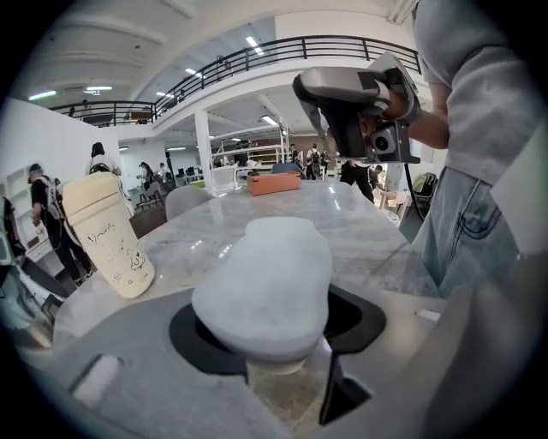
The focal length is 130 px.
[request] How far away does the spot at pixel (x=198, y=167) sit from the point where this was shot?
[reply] 5.880 m.
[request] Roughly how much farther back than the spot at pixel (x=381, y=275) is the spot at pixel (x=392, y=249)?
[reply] 0.043 m.
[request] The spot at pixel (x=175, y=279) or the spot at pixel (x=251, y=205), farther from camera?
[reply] The spot at pixel (x=251, y=205).
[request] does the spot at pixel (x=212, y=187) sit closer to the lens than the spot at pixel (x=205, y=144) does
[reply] Yes.
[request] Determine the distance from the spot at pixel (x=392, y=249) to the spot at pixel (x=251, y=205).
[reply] 0.423 m.
